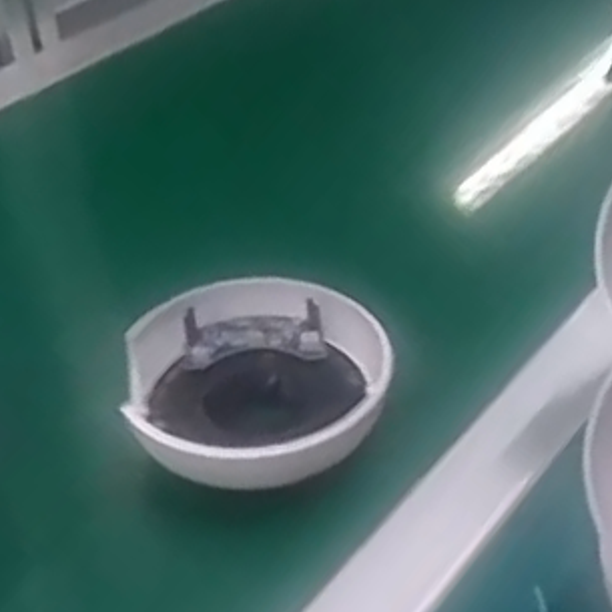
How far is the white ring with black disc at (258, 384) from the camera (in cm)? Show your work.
Opposite edges: (126, 369), (393, 369)
Physical size ≈ 12.1 cm
Apparent size = 393 − 126 = 267 px
Focal length ≈ 1120 px
Distance from the camera = focal length × physical size ÷ apparent size = 1120 × 12.1 ÷ 267 = 50.8 cm
